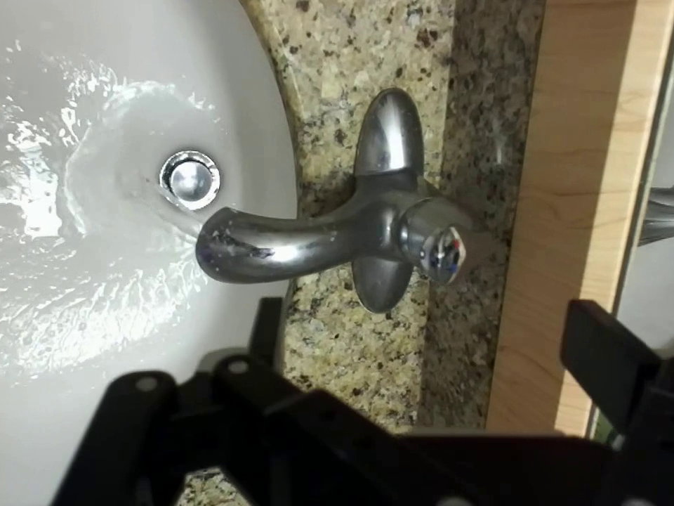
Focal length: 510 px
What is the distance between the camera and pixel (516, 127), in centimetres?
Looking through the camera, pixel (516, 127) is about 30.9 centimetres away.
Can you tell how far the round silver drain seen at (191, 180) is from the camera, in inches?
Along the camera's viewing axis, the round silver drain seen at (191, 180) is 18.2 inches out.
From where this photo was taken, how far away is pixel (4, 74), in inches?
The z-distance from the camera to pixel (4, 74) is 14.4 inches.
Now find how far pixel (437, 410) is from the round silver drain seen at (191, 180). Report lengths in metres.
The vector from the round silver drain seen at (191, 180) to pixel (437, 410) has a length of 0.290 metres.
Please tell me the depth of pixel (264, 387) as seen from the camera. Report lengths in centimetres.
The depth of pixel (264, 387) is 10.7 centimetres.
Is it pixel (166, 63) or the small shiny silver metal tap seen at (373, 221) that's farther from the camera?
Of pixel (166, 63) and the small shiny silver metal tap seen at (373, 221), the more remote from the camera is pixel (166, 63).
